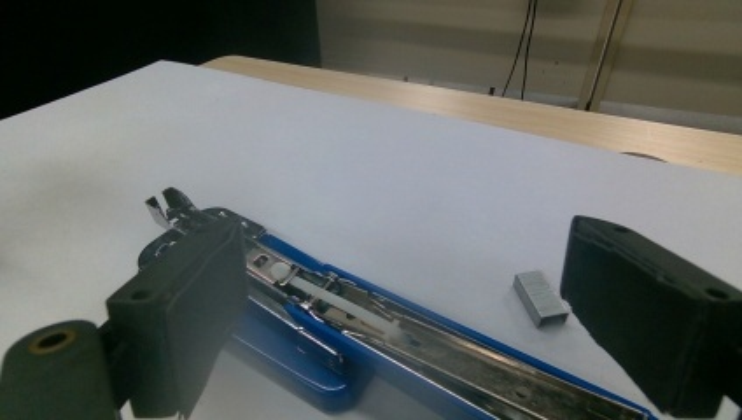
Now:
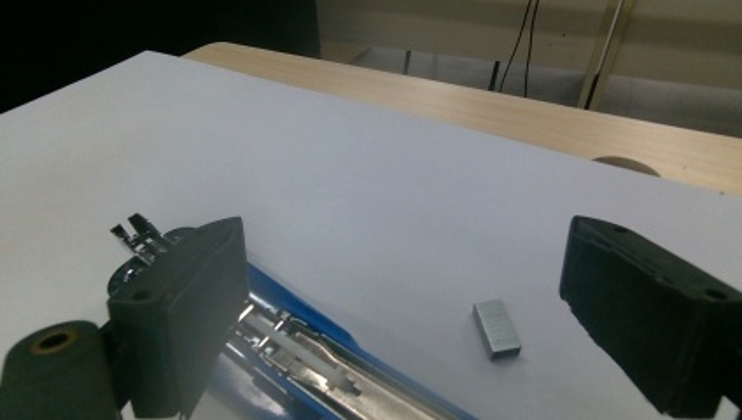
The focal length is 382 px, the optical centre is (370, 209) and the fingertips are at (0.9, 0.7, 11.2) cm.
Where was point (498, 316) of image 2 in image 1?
[541, 285]
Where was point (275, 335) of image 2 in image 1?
[324, 294]
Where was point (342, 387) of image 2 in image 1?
[400, 340]
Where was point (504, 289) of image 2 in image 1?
[542, 261]
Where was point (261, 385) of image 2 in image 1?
[307, 349]
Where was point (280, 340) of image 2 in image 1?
[330, 299]
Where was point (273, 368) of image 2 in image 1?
[326, 323]
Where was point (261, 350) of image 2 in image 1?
[311, 308]
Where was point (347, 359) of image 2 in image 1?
[403, 314]
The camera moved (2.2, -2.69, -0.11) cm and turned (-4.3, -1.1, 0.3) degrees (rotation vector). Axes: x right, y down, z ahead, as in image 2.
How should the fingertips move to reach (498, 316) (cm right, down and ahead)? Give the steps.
Same point in image 1: (541, 285)
Lens distortion: small
Corrected for the turn = (541, 285) rotated by (4.3, 1.1, -0.3) degrees = (548, 255)
Disparity in y = 255 − 316 = -61 px
Pixels from centre = 255 − 209 = 46 px
Depth = (focal length × move down − pixels from centre × move ahead) ÷ disparity = (382 × (-2.69) − 46 × (-0.11)) ÷ (-61) = (-1027.58 − (-5.06)) ÷ (-61) = -1022.52 ÷ (-61) = 16.8 cm
Right of the camera = (x − centre x) × depth ÷ focal length = (498 − 370) × 16.8 ÷ 382 = 5.6 cm
Down from the camera = (y − centre y) × depth ÷ focal length = (316 − 209) × 16.8 ÷ 382 = 4.7 cm
From the fingertips = (right, down, depth) − fingertips = (5.6, 4.7, 16.8) − (0.9, 0.7, 11.2) = (4.7, 4.0, 5.6) cm
Is that point where the fingertips would close? no
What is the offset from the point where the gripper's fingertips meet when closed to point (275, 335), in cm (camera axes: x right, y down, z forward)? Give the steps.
Same point in image 1: (324, 294)
Lens distortion: small
Corrected for the turn = (324, 294) rotated by (4.3, 1.1, -0.3) degrees = (332, 264)
Disparity in y = 264 − 335 = -71 px
Pixels from centre = 264 − 209 = 55 px
Depth = (focal length × move down − pixels from centre × move ahead) ÷ disparity = (382 × (-2.69) − 55 × (-0.11)) ÷ (-71) = (-1027.58 − (-6.05)) ÷ (-71) = -1021.53 ÷ (-71) = 14.4 cm
Right of the camera = (x − centre x) × depth ÷ focal length = (275 − 370) × 14.4 ÷ 382 = -3.6 cm
Down from the camera = (y − centre y) × depth ÷ focal length = (335 − 209) × 14.4 ÷ 382 = 4.7 cm
From the fingertips = (right, down, depth) − fingertips = (-3.6, 4.7, 14.4) − (0.9, 0.7, 11.2) = (-4.5, 4.0, 3.2) cm
Is that point where the fingertips would close? no
